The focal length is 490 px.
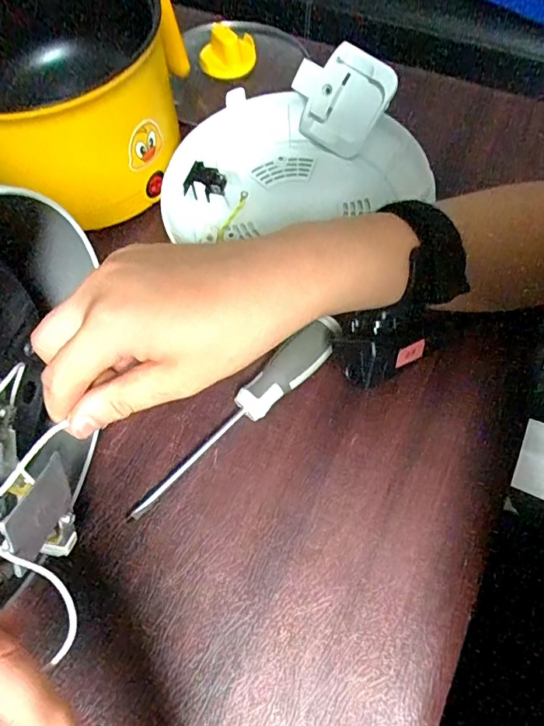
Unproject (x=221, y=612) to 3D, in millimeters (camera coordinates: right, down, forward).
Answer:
(-30, 145, 287)

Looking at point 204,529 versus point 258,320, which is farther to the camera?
point 204,529

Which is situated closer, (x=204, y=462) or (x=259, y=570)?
(x=259, y=570)

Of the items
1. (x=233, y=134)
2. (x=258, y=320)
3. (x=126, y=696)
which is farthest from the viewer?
(x=233, y=134)

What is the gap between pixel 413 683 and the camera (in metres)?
0.268

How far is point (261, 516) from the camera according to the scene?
1.015 ft

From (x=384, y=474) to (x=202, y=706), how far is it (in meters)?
0.166

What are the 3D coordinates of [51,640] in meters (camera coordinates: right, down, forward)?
(-0.128, 0.161, 0.286)

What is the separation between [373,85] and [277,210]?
0.131 m

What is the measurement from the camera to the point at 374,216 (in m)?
0.256

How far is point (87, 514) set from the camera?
0.313 meters

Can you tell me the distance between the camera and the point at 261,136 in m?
0.430

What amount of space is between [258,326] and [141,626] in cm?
19.6

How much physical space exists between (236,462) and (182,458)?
1.42 inches

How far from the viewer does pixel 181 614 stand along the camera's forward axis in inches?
11.31

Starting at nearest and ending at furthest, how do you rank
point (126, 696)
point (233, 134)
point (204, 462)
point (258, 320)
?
point (258, 320) → point (126, 696) → point (204, 462) → point (233, 134)

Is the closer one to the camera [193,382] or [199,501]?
[193,382]

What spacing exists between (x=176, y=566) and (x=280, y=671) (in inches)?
3.27

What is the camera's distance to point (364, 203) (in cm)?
41.0

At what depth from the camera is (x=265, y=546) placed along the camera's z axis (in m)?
0.302

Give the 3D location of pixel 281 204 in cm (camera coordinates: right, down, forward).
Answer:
(0.8, -13.3, 41.5)

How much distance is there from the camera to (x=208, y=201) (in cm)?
40.6

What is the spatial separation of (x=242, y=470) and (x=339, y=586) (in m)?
0.091
